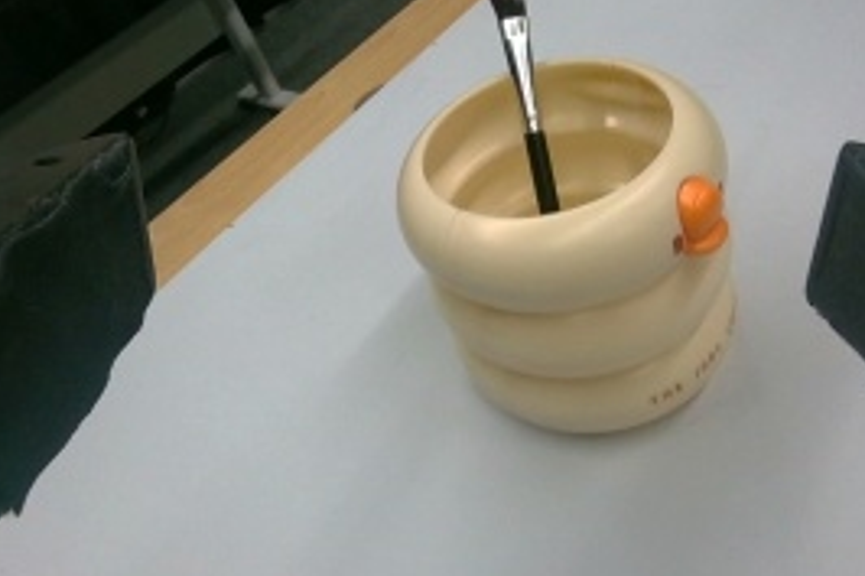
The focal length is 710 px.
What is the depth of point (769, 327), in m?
0.255
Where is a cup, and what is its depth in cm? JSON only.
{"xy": [570, 252], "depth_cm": 18.9}
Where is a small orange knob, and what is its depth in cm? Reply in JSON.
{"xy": [704, 216], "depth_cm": 18.6}
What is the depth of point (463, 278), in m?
0.204
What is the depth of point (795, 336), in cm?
24.9
